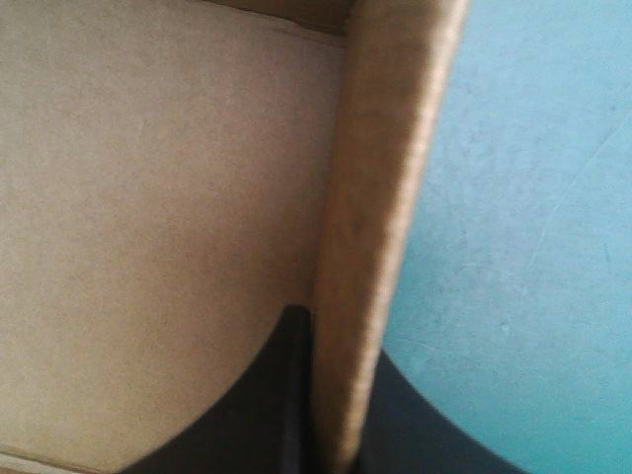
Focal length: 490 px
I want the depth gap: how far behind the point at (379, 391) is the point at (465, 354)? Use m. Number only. 0.096
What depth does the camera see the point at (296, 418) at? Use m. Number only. 0.075
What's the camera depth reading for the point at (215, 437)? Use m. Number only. 0.067
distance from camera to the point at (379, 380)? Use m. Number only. 0.085
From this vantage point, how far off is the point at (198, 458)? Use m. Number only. 0.061
